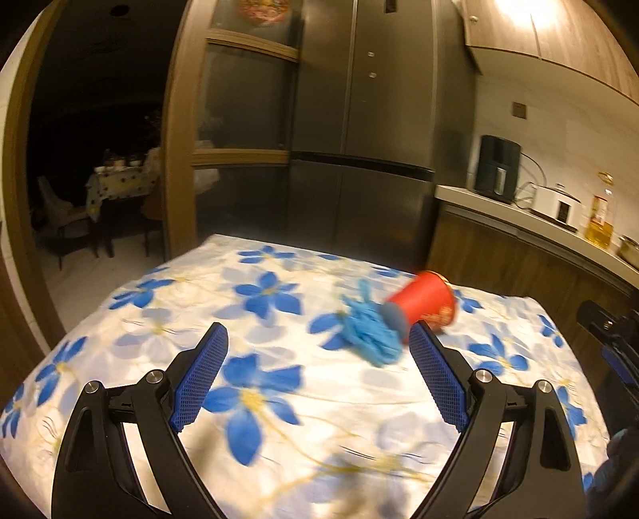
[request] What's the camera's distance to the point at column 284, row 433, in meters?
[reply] 0.150 meters, roughly.
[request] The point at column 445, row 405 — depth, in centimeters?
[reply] Maybe 6.9 centimeters.
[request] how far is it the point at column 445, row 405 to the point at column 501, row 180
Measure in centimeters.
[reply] Straight line: 112.5 centimeters.
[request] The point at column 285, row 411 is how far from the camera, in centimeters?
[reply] It's 16.8 centimeters away.
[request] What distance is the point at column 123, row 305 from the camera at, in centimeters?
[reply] About 24.3 centimeters from the camera.
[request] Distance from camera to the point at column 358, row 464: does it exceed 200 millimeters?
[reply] No.
